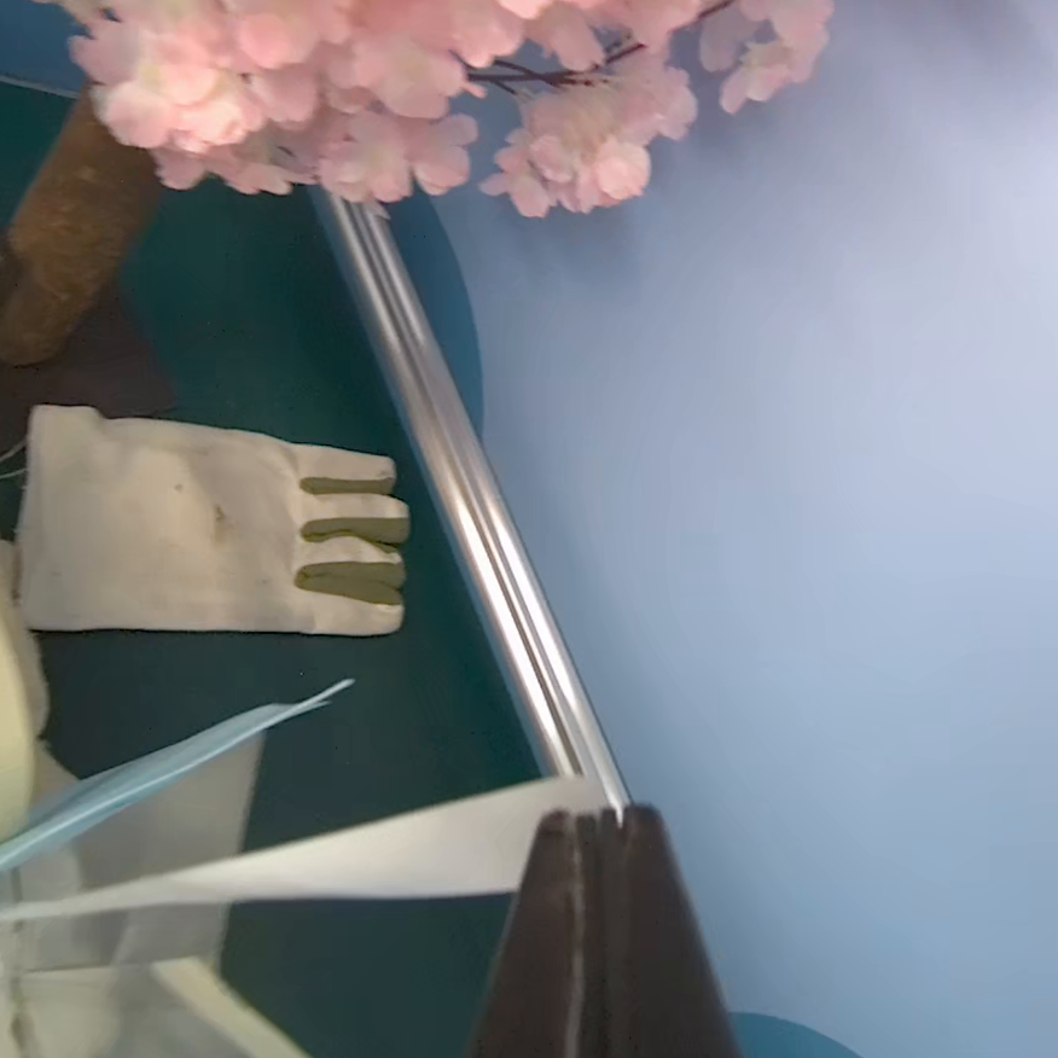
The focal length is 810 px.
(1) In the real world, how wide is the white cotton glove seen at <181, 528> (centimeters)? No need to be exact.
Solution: Around 13 centimeters.
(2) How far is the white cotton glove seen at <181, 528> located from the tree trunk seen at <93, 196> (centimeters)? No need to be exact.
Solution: Around 19 centimeters.
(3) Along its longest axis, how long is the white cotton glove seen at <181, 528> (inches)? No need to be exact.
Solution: Around 10 inches.
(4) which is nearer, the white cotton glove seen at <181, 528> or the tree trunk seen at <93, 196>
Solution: The tree trunk.
